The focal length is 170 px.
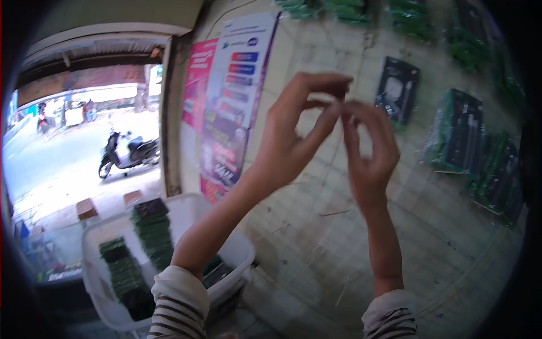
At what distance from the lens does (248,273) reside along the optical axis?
1.053 m

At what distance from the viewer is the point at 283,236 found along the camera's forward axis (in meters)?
0.724

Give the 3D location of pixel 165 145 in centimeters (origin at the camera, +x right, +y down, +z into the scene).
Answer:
(-88.1, -14.8, 129.0)

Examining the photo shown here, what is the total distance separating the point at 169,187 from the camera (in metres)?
1.479

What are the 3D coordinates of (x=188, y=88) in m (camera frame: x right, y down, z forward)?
(-0.572, -0.531, 1.057)

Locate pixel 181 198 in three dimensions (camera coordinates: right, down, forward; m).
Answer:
(-0.464, 0.187, 0.821)

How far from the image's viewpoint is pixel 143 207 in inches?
23.67

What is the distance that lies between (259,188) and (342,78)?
133mm

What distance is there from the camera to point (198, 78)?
0.946 m

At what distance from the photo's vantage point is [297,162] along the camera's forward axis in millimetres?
155

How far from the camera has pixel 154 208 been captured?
0.621 metres

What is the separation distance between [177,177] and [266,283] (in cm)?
119.4

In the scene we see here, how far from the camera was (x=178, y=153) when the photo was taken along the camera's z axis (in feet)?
4.404

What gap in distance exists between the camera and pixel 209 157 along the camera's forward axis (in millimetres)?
997
